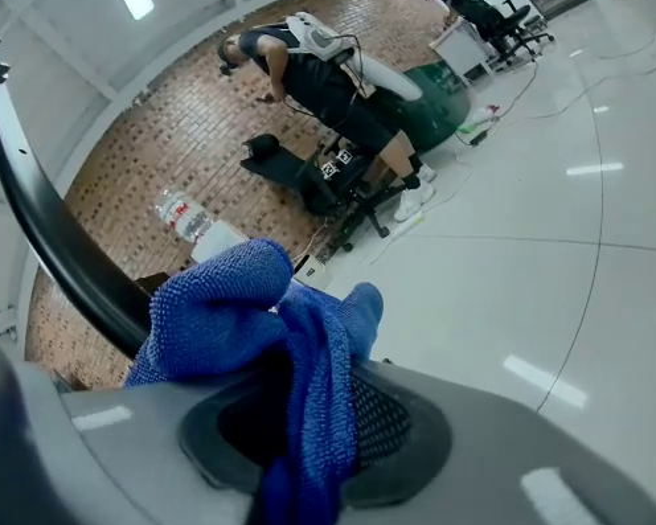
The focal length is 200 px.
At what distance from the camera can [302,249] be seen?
5.122 ft

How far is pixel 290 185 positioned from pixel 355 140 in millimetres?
441

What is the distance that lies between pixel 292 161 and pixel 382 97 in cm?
75.4

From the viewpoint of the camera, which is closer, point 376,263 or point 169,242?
point 376,263

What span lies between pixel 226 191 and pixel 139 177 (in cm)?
78.1

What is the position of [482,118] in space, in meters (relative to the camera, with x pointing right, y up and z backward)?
(1.009, 0.934, -0.985)

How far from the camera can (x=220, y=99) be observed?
1.271 metres

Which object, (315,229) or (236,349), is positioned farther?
(315,229)

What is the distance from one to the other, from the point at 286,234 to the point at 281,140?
75.9cm

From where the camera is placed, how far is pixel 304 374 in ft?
0.274

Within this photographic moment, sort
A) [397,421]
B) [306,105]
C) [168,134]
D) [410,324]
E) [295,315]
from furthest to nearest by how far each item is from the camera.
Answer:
1. [168,134]
2. [306,105]
3. [410,324]
4. [295,315]
5. [397,421]

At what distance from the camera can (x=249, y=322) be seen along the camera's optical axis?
0.260ft

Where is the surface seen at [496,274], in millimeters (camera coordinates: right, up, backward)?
(421, -28, -427)

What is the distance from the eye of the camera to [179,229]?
106.0 centimetres

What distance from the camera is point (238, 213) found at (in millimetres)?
1425

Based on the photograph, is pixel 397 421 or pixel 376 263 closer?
pixel 397 421

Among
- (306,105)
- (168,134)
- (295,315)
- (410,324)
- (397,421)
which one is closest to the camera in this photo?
(397,421)

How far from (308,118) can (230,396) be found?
188.3 centimetres

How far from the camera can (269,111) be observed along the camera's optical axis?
1388 mm

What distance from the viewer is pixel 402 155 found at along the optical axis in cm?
87.9

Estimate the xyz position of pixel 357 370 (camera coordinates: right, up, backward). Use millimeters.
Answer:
(13, -47, -81)

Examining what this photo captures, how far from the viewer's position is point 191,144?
1.267 m

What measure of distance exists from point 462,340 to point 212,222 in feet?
4.392
